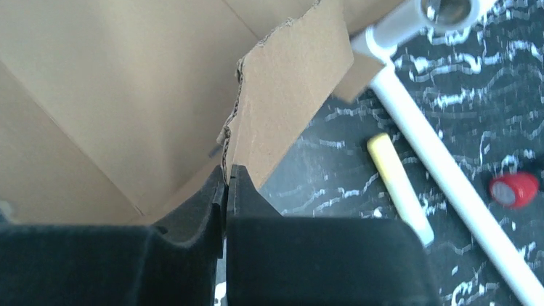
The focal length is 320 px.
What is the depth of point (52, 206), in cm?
23.4
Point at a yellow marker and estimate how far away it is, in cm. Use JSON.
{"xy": [380, 146], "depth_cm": 30.4}
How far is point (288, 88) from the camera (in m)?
0.183
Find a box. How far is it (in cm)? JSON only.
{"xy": [91, 46], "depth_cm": 26.0}
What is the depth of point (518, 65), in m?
0.384
